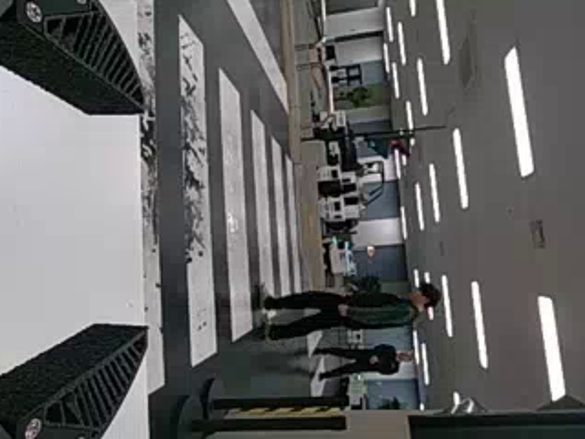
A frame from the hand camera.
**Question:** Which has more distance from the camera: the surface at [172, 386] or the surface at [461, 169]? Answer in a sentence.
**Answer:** Between the surface at [461, 169] and the surface at [172, 386], the greater distance from the camera belongs to the surface at [461, 169].

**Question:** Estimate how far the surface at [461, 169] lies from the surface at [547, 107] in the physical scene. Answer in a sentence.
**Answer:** The surface at [461, 169] lies at a distance from the surface at [547, 107] of about 2.87 m.

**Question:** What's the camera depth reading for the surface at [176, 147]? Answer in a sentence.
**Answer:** The camera sees the surface at [176, 147] at a depth of 2.42 m.

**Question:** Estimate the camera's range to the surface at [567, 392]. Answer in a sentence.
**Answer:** The distance between the lens and the surface at [567, 392] is 3.41 m.

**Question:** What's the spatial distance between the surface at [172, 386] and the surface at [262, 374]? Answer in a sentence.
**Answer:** The estimated distance from the surface at [262, 374] to the surface at [172, 386] is 1.83 m.

